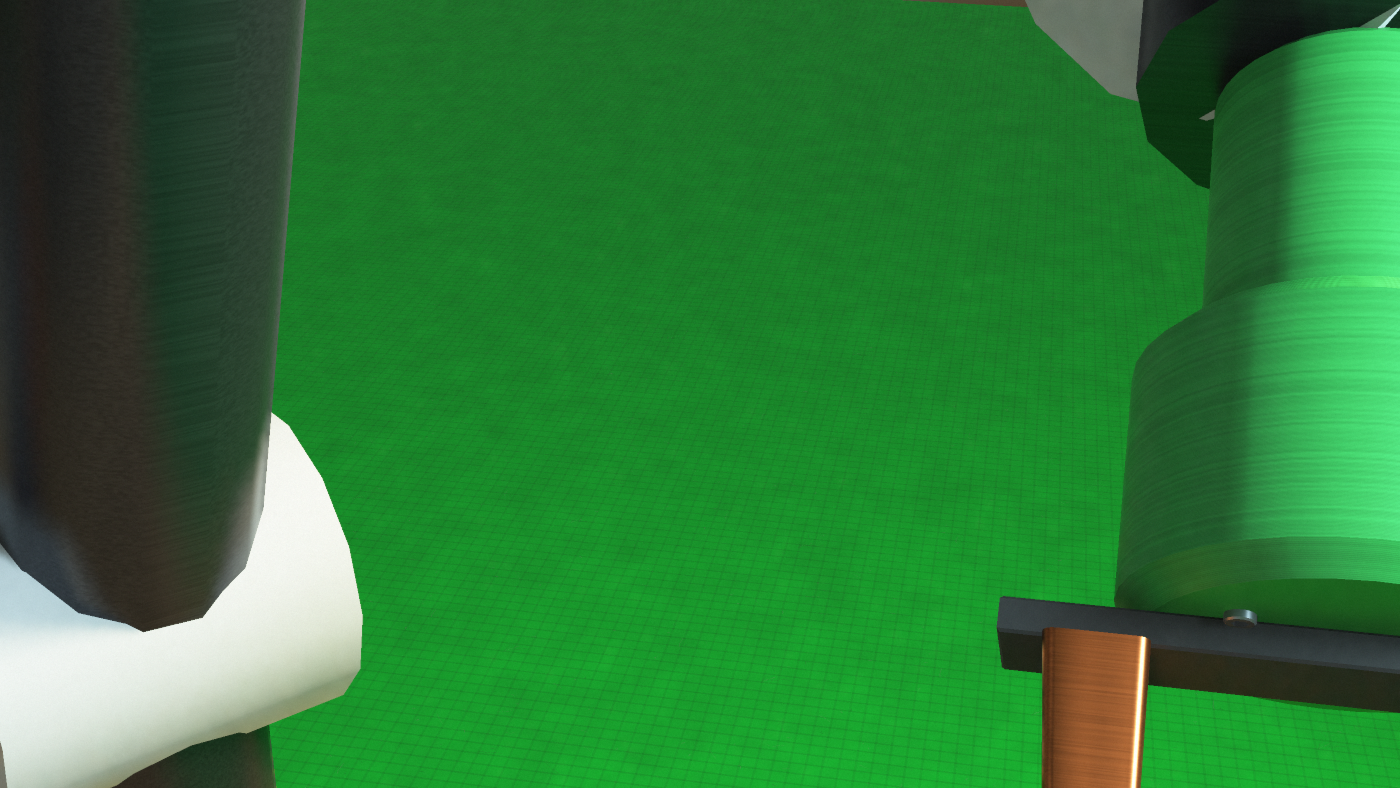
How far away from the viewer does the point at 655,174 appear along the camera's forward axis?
340.7 centimetres

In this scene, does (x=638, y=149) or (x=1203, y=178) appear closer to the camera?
(x=1203, y=178)

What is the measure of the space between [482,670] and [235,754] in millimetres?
1369

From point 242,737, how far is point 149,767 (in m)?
0.032

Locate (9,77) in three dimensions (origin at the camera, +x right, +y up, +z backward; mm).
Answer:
(-151, 69, -386)

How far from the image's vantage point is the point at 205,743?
1.782ft

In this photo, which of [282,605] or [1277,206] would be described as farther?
[282,605]

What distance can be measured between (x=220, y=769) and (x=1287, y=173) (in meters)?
0.391

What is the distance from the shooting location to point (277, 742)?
179.1 centimetres

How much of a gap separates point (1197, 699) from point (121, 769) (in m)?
1.537

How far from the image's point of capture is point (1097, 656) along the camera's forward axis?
26.8 centimetres

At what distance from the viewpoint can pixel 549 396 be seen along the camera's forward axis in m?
2.520

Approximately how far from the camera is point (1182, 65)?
0.318 metres

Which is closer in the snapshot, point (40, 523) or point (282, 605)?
point (40, 523)

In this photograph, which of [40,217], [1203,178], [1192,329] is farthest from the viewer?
[40,217]

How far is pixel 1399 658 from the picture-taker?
26.4 centimetres

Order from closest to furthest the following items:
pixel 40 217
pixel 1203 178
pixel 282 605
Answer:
pixel 1203 178
pixel 40 217
pixel 282 605

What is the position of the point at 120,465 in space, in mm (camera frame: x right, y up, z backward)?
(-151, -19, -460)

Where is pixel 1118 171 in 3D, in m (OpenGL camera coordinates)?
(0.821, 0.437, -3.453)

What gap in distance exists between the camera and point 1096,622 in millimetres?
275

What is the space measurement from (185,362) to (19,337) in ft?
0.131

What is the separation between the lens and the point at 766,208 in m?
3.240

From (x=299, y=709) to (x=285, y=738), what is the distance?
1.290 meters
